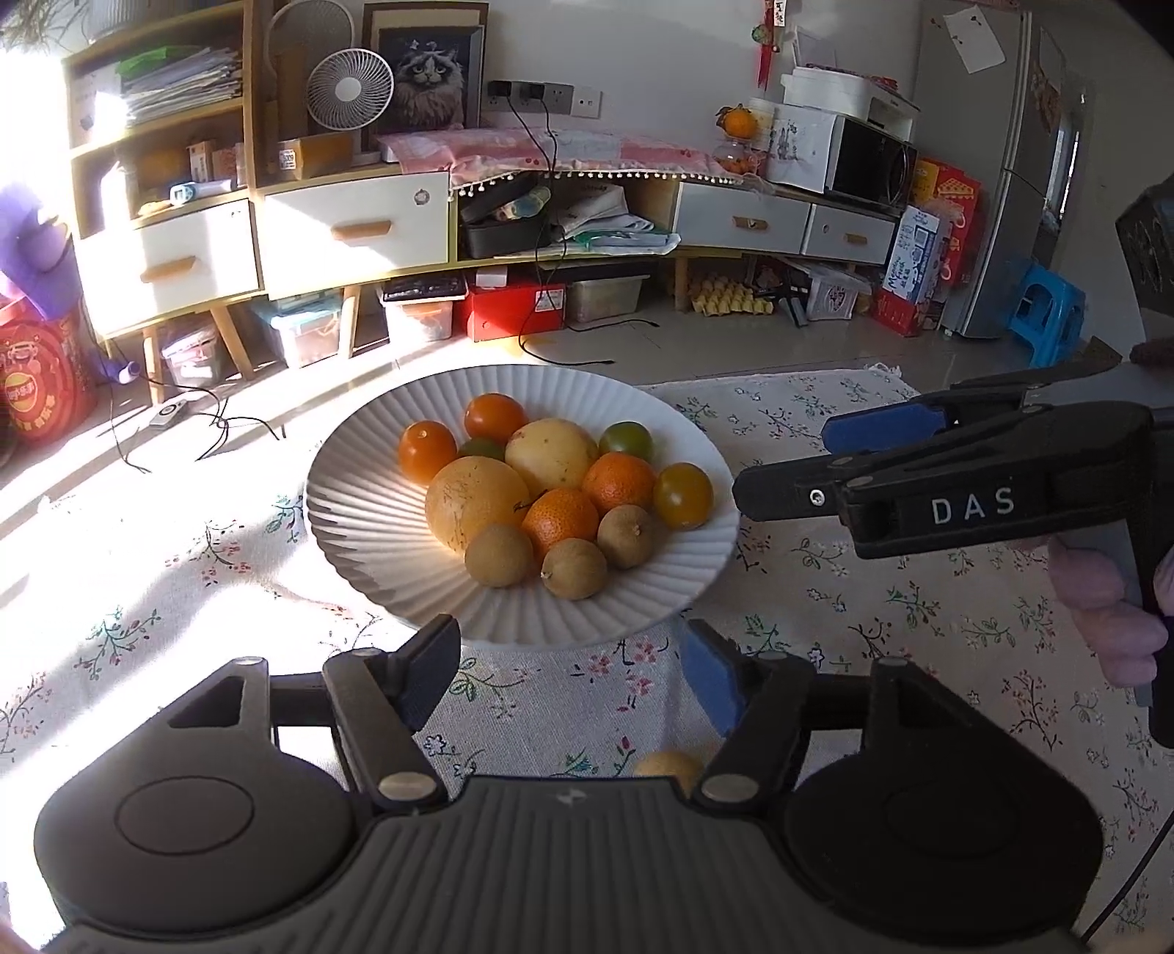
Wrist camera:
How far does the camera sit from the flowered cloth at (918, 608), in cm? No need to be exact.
I'd say 25 cm.
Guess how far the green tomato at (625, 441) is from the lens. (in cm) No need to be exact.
Close to 27 cm.
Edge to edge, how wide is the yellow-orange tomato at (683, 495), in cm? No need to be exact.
Just about 3 cm.
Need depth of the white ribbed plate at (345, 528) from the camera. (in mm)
Depth: 223 mm.
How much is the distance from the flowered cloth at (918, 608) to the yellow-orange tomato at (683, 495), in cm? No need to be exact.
Somewhere around 15 cm.
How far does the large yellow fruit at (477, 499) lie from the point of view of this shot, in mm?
Approximately 231 mm.
